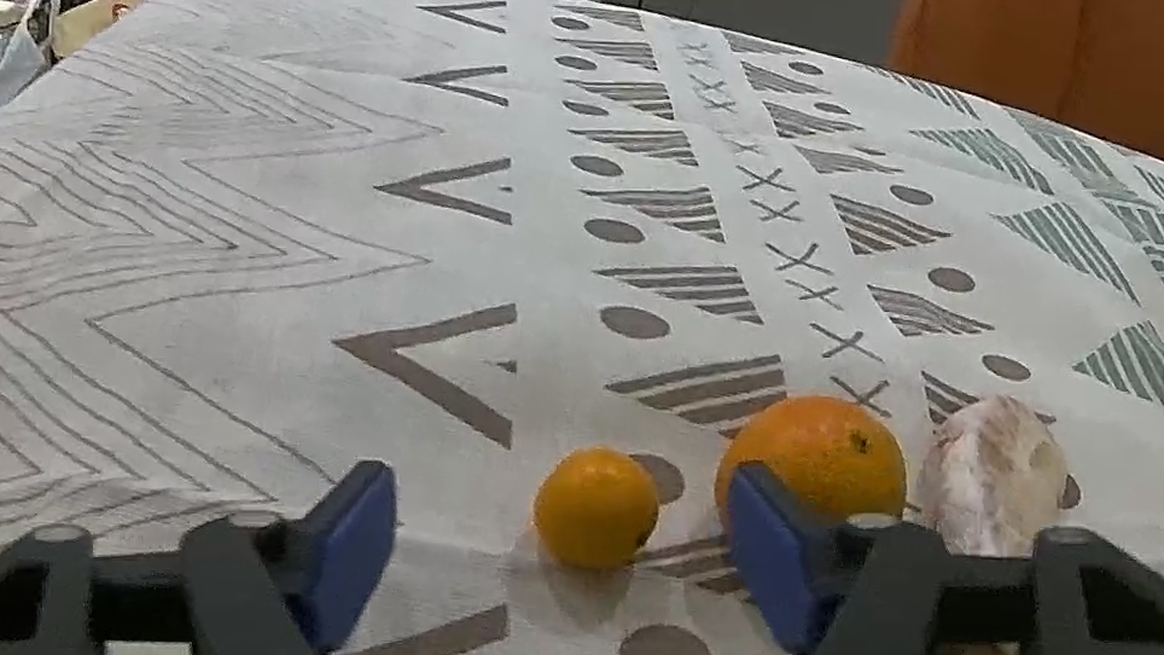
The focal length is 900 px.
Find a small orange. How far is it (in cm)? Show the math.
Pixel: (599, 504)
Opposite edges: (534, 508), (658, 508)
Apparent span = 658 - 534 = 124 px
Real span ≈ 2.5 cm
Distance = focal length * real span / apparent span = 900 * 2.5 / 124 = 18.1 cm
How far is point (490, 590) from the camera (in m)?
0.17
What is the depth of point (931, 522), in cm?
19.6
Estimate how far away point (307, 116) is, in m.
0.30
